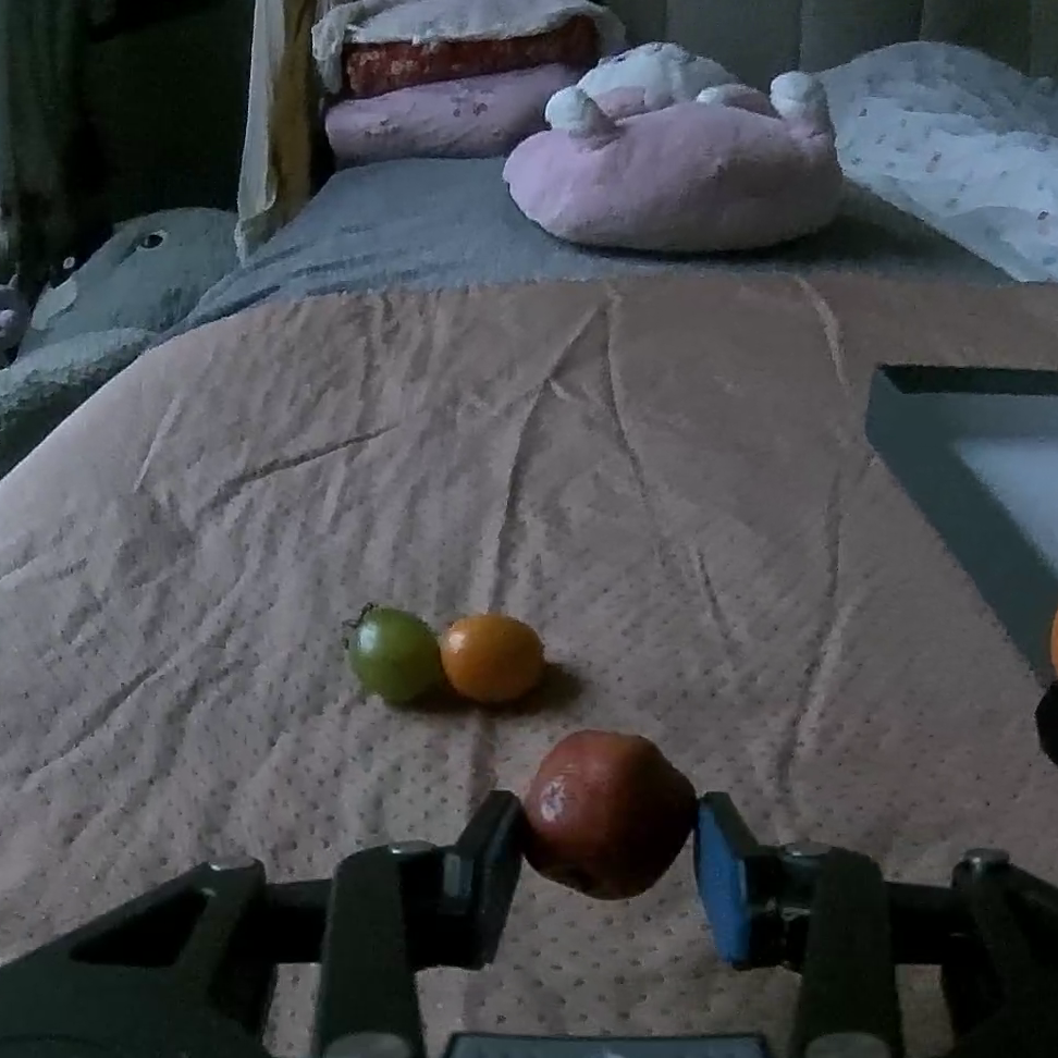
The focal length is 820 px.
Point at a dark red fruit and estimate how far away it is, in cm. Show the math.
Pixel: (609, 827)
Edge pixels: (557, 883), (654, 745)
Span in pixels = √((654 - 557)² + (883 - 745)²) = 169 px
Physical span ≈ 3.2 cm
Depth = focal length · physical span / span in pixels = 820 · 3.2 / 169 = 15.5 cm
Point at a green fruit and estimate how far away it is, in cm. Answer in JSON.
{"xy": [391, 653], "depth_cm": 26.5}
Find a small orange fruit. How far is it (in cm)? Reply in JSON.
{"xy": [492, 655], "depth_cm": 26.4}
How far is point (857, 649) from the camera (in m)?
0.289
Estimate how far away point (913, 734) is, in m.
0.260
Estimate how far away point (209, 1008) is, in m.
0.062
